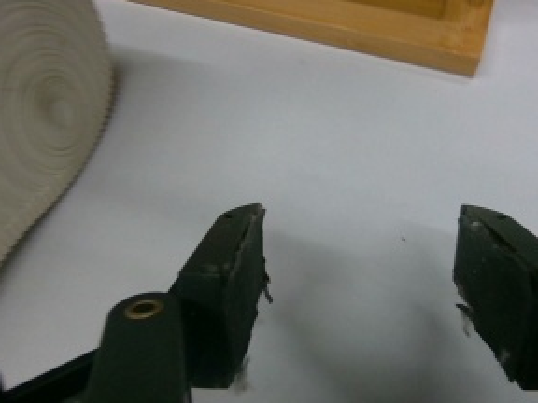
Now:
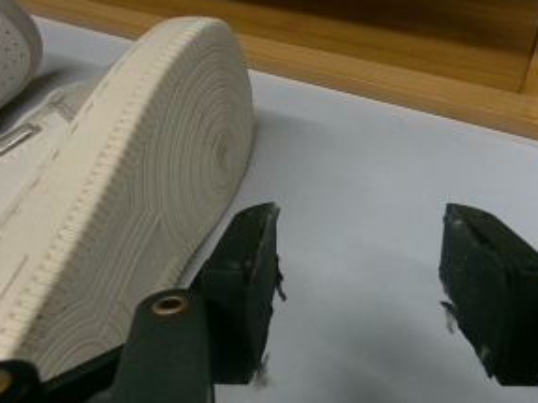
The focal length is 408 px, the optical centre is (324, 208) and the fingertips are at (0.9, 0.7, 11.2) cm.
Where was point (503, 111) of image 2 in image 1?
[419, 40]
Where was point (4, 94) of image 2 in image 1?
out of view
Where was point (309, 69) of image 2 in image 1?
out of view
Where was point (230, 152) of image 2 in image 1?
[66, 101]
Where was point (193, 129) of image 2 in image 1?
out of view
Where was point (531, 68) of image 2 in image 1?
out of view
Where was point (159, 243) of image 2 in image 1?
out of view
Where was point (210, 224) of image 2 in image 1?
[47, 197]
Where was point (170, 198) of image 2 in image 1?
out of view
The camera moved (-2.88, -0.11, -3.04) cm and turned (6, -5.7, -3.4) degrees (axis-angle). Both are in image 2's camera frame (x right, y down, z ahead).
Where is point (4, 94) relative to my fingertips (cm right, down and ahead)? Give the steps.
Same point in image 1: out of view, so can't triangulate
Depth by eye ≈ 21.6 cm
Right of the camera ≈ -17.1 cm
Down from the camera ≈ -6.1 cm
Offset = (right, down, depth) - fingertips = (-17.1, -6.1, 21.6) - (0.9, 0.7, 11.2) = (-18.0, -6.8, 10.4) cm
Between the fingers? no
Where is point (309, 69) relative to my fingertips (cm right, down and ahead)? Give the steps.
Same point in image 1: out of view, so can't triangulate
Depth by eye ≈ 22.8 cm
Right of the camera = (x - centre x) × depth / focal length = (309 - 324) × 22.8 / 408 = -0.8 cm
Down from the camera = (y - centre y) × depth / focal length = (69 - 208) × 22.8 / 408 = -7.8 cm
Offset = (right, down, depth) - fingertips = (-0.8, -7.8, 22.8) - (0.9, 0.7, 11.2) = (-1.7, -8.5, 11.6) cm
Between the fingers? no
